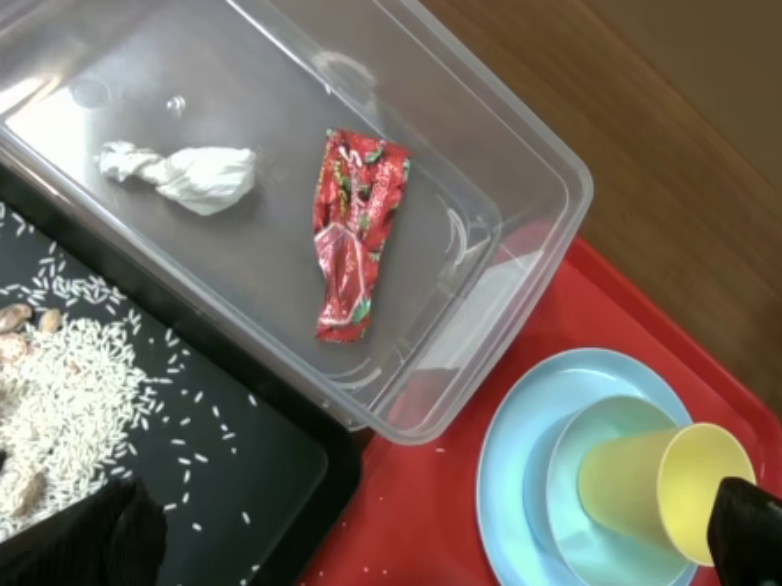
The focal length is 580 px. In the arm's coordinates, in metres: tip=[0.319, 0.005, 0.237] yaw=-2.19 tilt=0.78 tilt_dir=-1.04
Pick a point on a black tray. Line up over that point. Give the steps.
Black tray: at (288, 477)
Going straight down, the gripper lands at: (267, 463)
Offset right in the picture ~ 0.012 m
Offset up in the picture ~ -0.008 m
Picture right, in the arm's axes = (cos(yaw), sin(yaw)) = (cos(-2.19), sin(-2.19)) = (-0.580, -0.814)
Picture up, in the arm's axes = (-sin(yaw), cos(yaw)) = (0.814, -0.580)
Move = offset right * picture right + offset up * picture up = 0.012 * (-0.580, -0.814) + (-0.008) * (0.814, -0.580) = (-0.013, -0.005) m
New position = tip + move = (0.319, 0.005) + (-0.013, -0.005) = (0.306, 0.000) m
Distance to move = sqrt((-0.013)**2 + (-0.005)**2) = 0.014 m
Lined up before the move (within 0.02 m)? 0.014 < 0.02, so yes
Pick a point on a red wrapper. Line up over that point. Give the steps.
Red wrapper: at (362, 177)
Going straight down, the gripper lands at: (267, 463)
Offset right in the picture ~ 0.043 m
Offset up in the picture ~ 0.173 m
Picture right, in the arm's axes = (cos(yaw), sin(yaw)) = (cos(-2.19), sin(-2.19)) = (-0.580, -0.814)
Picture up, in the arm's axes = (-sin(yaw), cos(yaw)) = (0.814, -0.580)
Move = offset right * picture right + offset up * picture up = 0.043 * (-0.580, -0.814) + 0.173 * (0.814, -0.580) = (0.116, -0.135) m
New position = tip + move = (0.319, 0.005) + (0.116, -0.135) = (0.435, -0.130) m
Distance to move = sqrt(0.116**2 + (-0.135)**2) = 0.178 m
Lined up before the move (within 0.02 m)? 0.178 >= 0.02, so no
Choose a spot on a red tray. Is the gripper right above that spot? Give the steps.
Red tray: at (398, 567)
Going straight down, the gripper lands at: (267, 463)
Offset right in the picture ~ 0.078 m
Offset up in the picture ~ -0.059 m
Picture right, in the arm's axes = (cos(yaw), sin(yaw)) = (cos(-2.19), sin(-2.19)) = (-0.580, -0.814)
Picture up, in the arm's axes = (-sin(yaw), cos(yaw)) = (0.814, -0.580)
Move = offset right * picture right + offset up * picture up = 0.078 * (-0.580, -0.814) + (-0.059) * (0.814, -0.580) = (-0.093, -0.029) m
New position = tip + move = (0.319, 0.005) + (-0.093, -0.029) = (0.226, -0.024) m
Distance to move = sqrt((-0.093)**2 + (-0.029)**2) = 0.097 m
Lined up (within 0.02 m)? 0.097 >= 0.02, so no
